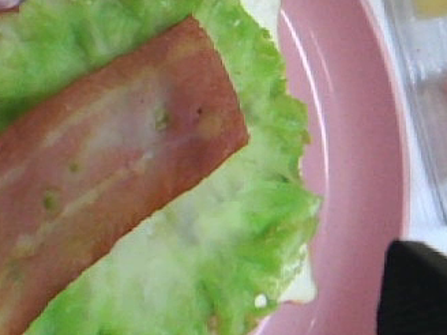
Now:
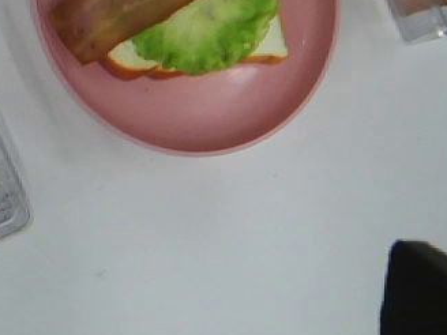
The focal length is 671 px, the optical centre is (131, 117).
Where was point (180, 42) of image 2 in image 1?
[126, 305]
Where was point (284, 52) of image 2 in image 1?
[309, 294]
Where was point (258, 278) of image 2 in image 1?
out of view
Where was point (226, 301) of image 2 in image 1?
out of view
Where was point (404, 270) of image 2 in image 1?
on the gripper
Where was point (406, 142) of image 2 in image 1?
out of view
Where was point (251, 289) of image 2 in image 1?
out of view
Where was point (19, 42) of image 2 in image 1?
out of view
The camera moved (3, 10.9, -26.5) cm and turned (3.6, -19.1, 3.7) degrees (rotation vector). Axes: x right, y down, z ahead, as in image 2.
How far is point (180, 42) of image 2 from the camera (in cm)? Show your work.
Same point in image 1: (126, 305)
Lens distortion: small
Without the rotation = (126, 305) rotated by (-3.6, 19.1, -3.7) degrees = (375, 357)
Disparity in y = 357 − 42 = 315 px
Pixels from centre = 357 − 117 = 240 px
Depth = (focal length × move down − pixels from centre × move ahead) ÷ disparity = (671 × 10.9 − 240 × (-26.5)) ÷ 315 = (7313.9 − (-6360)) ÷ 315 = 13673.9 ÷ 315 = 43.4 cm
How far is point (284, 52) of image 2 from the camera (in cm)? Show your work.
Same point in image 1: (309, 294)
Lens distortion: small
Without the rotation = (309, 294) rotated by (-3.6, 19.1, -3.7) degrees = (606, 353)
Disparity in x = 606 − 284 = 322 px
Pixels from centre = 606 − 131 = 475 px
Depth = (focal length × move right − pixels from centre × move ahead) ÷ disparity = (671 × 3 − 475 × (-26.5)) ÷ 322 = (2013 − (-12587.5)) ÷ 322 = 14600.5 ÷ 322 = 45.3 cm
